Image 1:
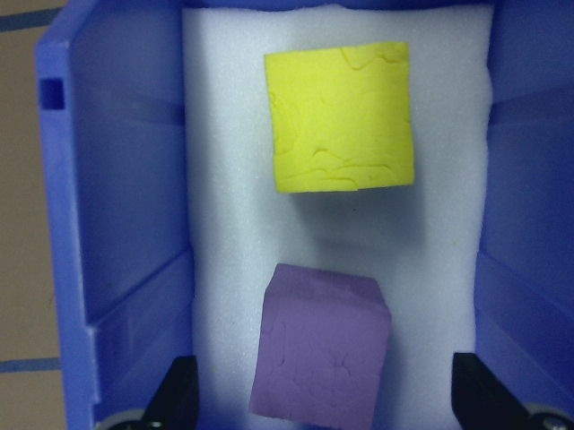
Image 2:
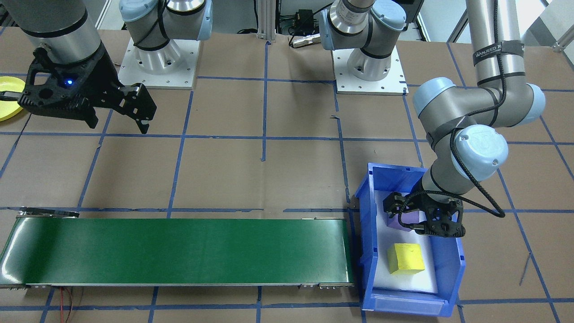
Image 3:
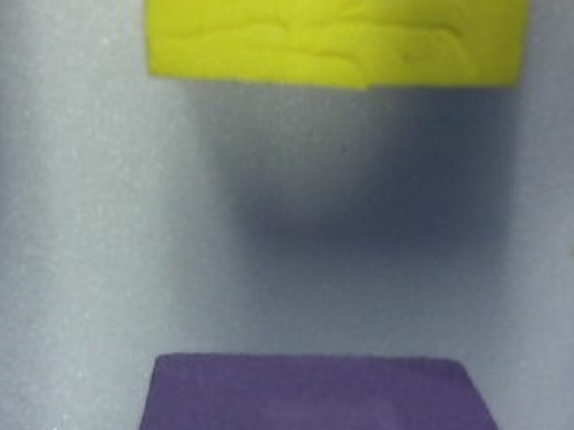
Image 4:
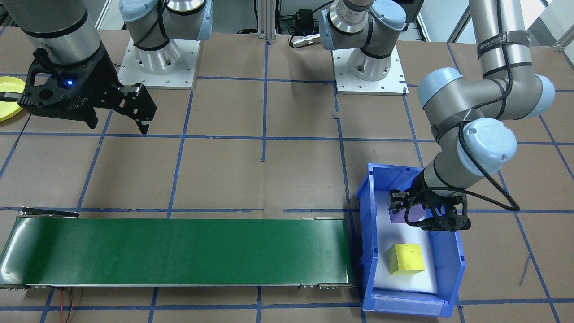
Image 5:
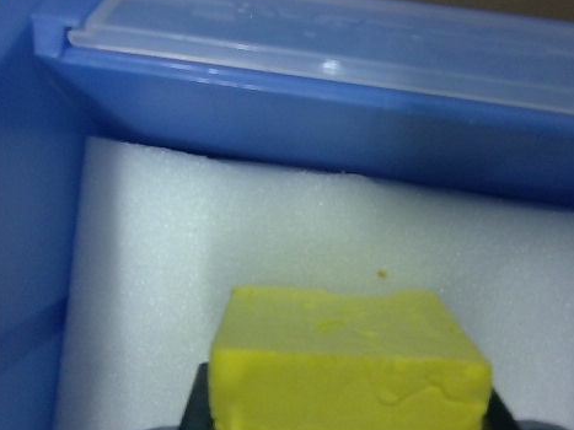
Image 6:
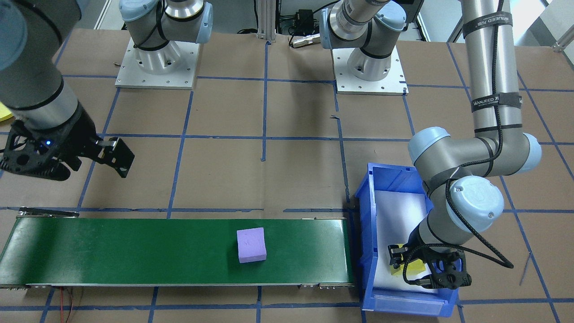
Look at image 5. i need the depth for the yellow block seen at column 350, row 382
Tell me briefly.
Its depth is about 4.8 in.
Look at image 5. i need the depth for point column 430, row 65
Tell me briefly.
Around 5.6 in.
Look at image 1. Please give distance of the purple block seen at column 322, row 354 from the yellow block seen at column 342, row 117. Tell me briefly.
Looks like 4.2 in.
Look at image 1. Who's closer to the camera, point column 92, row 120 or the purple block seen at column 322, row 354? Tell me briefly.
Looks like point column 92, row 120.
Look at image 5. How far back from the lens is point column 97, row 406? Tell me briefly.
About 7.4 in.
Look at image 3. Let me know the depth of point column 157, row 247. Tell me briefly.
It's about 7.8 in away.
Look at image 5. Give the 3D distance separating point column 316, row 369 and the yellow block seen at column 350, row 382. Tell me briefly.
Roughly 0.3 in.
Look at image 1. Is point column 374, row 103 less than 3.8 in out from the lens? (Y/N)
N
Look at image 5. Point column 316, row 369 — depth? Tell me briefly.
Its depth is about 4.8 in.
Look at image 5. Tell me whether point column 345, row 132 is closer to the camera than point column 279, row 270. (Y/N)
Y
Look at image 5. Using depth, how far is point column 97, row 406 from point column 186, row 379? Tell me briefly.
1.2 in or so.
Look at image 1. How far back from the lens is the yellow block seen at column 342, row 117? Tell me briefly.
That's 6.9 in.
